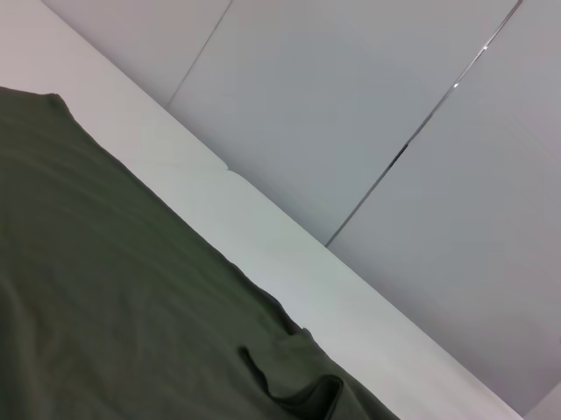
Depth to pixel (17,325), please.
Approx. 30 cm.
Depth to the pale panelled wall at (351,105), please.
Approx. 84 cm.
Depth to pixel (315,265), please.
Approx. 74 cm.
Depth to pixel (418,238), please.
Approx. 83 cm.
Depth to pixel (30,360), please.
Approx. 29 cm.
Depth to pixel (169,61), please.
Approx. 95 cm.
